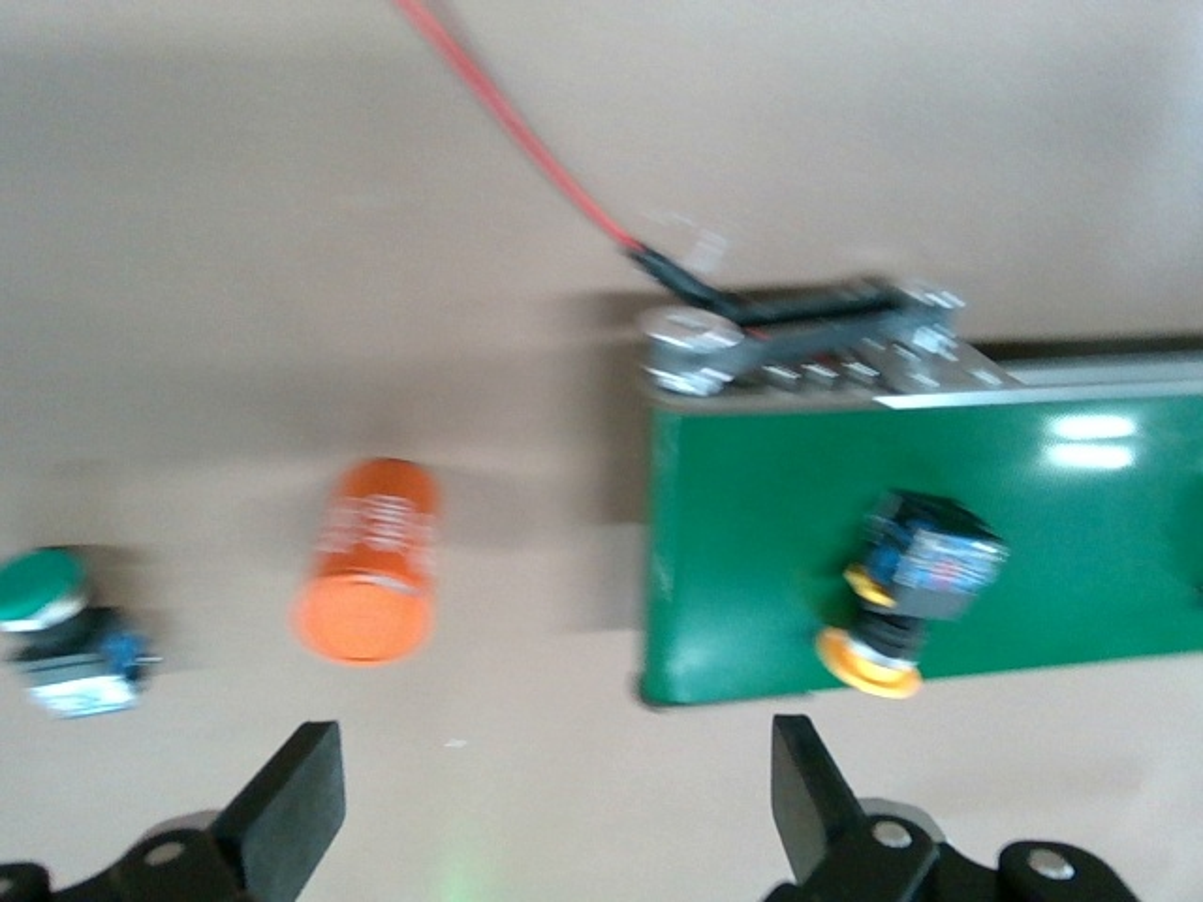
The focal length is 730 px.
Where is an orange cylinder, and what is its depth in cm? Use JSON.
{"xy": [365, 609], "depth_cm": 26.1}
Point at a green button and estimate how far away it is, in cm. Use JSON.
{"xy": [40, 577], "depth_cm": 30.6}
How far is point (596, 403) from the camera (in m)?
0.317
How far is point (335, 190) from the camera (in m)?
0.257
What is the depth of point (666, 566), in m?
0.284
